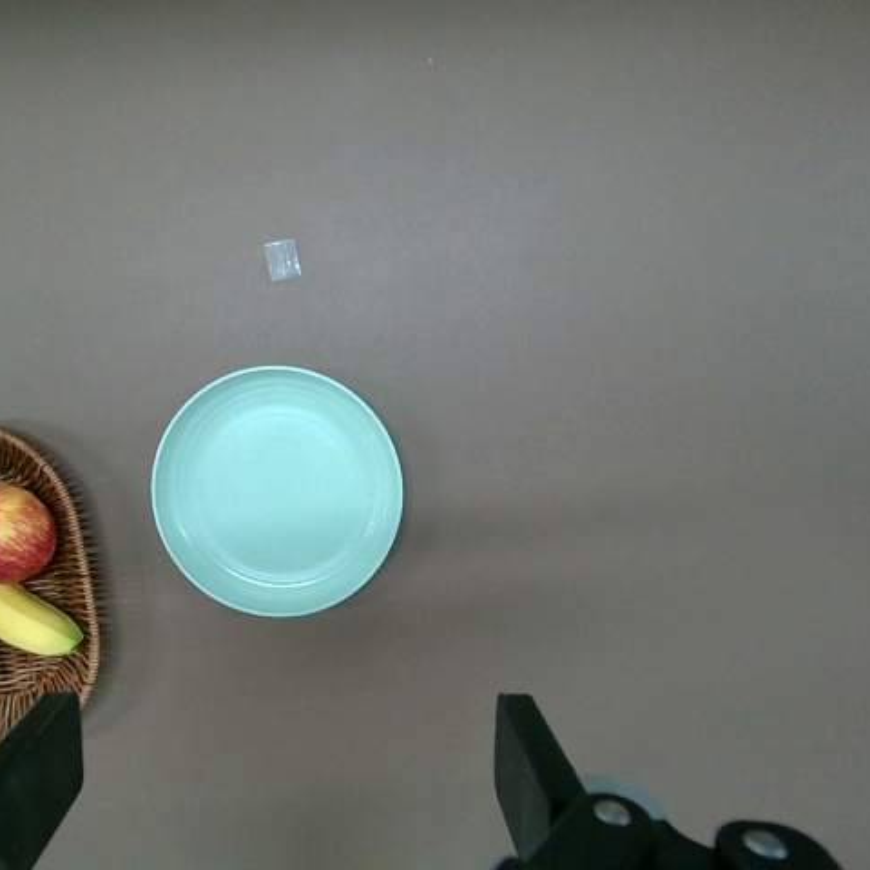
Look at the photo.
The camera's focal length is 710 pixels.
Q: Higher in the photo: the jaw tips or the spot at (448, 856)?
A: The jaw tips
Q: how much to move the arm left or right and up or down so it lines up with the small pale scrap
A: Left 34 mm / up 177 mm
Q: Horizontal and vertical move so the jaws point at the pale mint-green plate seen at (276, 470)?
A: Left 38 mm / up 5 mm
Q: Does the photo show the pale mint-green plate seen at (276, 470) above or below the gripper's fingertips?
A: Above
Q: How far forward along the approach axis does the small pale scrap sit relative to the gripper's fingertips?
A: About 405 mm
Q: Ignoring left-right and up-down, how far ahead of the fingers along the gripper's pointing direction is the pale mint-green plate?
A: About 402 mm
